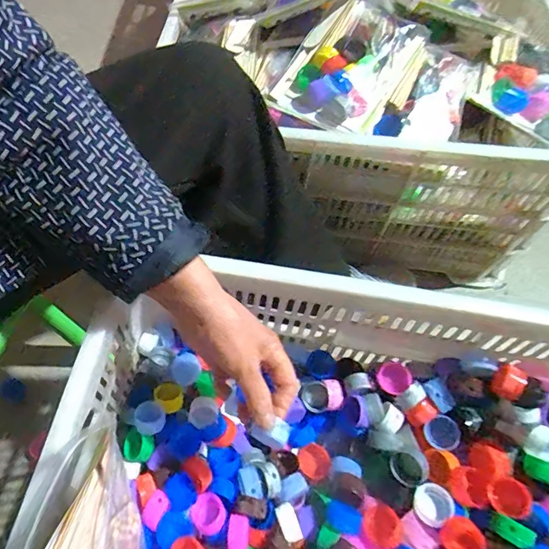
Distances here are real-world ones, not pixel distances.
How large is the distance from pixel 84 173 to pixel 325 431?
1.275ft

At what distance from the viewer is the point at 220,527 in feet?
1.565

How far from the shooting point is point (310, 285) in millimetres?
443

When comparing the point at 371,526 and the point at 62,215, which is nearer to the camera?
the point at 62,215

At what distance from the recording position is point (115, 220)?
1.063 ft

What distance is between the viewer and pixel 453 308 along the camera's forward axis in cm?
44.4

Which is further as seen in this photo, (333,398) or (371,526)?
(333,398)

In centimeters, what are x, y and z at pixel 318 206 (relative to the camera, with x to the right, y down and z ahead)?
(6.1, -10.5, 67.1)

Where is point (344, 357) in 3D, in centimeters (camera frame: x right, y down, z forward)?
(7.7, 9.2, 56.3)

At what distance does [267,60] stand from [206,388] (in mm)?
455

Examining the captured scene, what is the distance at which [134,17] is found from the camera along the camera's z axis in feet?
3.524

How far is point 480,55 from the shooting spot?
25.27 inches

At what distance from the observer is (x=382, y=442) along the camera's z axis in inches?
20.27

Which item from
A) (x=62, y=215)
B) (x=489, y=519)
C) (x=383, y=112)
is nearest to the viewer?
(x=62, y=215)

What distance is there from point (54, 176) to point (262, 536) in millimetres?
408

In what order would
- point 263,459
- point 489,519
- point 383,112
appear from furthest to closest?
point 383,112 > point 263,459 > point 489,519

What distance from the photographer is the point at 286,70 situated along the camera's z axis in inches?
23.51

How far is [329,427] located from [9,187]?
0.417 meters

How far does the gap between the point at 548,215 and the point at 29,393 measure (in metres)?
0.773

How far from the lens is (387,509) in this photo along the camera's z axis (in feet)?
1.605

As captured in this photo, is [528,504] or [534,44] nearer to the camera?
[528,504]

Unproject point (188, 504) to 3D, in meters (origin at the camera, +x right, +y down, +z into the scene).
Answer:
(-0.091, 0.226, 0.479)

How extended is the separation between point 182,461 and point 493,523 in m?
0.288
